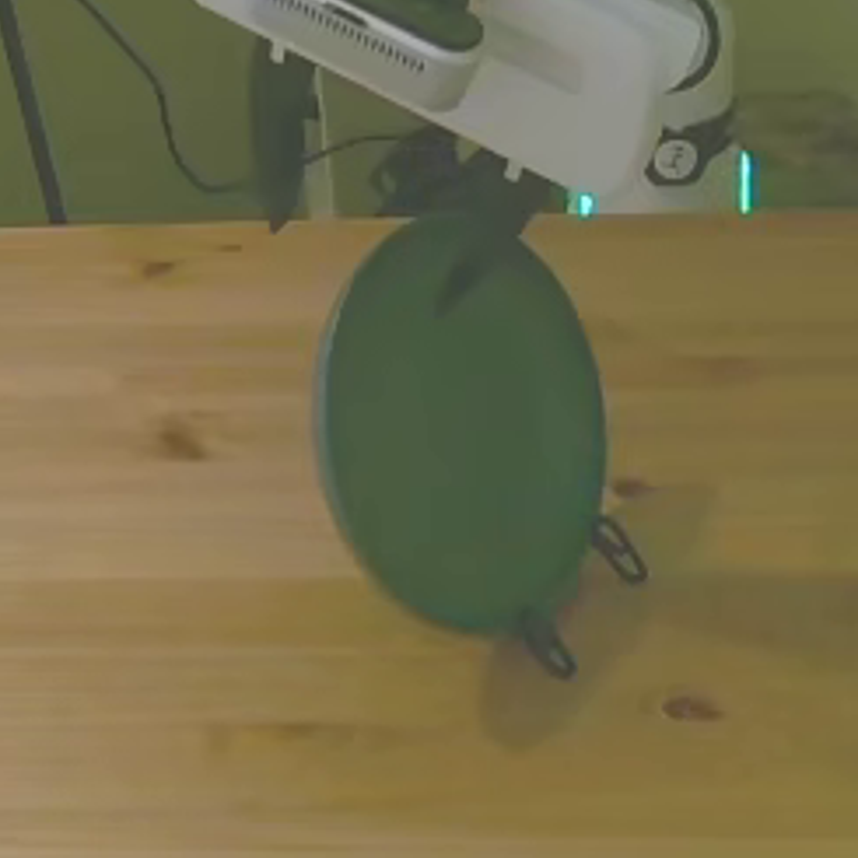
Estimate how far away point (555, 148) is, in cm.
50.7
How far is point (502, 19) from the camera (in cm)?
49.1
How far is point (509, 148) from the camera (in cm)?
51.7
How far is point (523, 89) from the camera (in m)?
0.500
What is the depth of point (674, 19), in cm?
47.5
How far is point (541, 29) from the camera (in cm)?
48.4
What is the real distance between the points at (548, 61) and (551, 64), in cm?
0.2
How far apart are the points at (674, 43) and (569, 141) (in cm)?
5.3
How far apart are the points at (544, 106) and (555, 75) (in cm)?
1.3
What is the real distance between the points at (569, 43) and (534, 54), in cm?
1.7
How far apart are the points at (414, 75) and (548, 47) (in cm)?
5.7
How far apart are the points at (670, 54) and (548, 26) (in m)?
0.044
